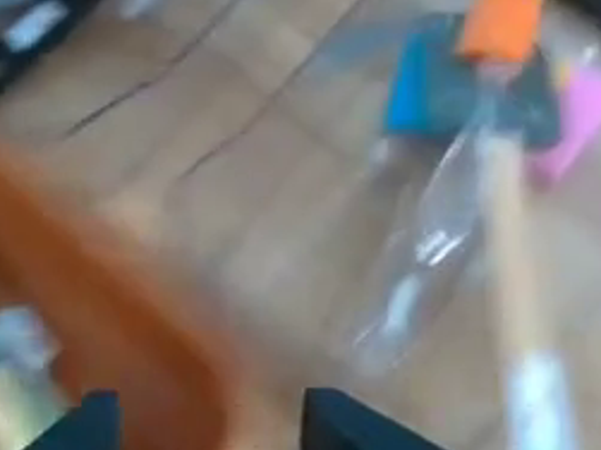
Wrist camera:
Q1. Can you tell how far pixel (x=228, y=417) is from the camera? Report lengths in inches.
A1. Its depth is about 10.6 in.

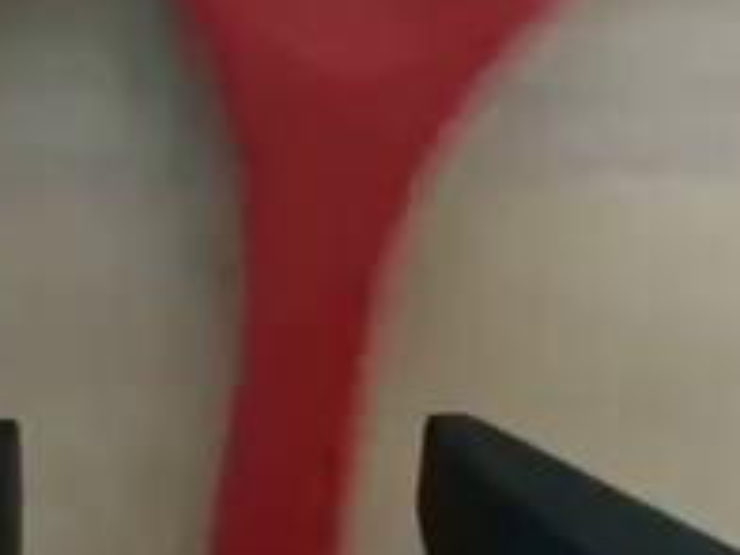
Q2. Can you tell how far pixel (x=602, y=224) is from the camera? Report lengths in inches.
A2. Its depth is about 5.2 in.

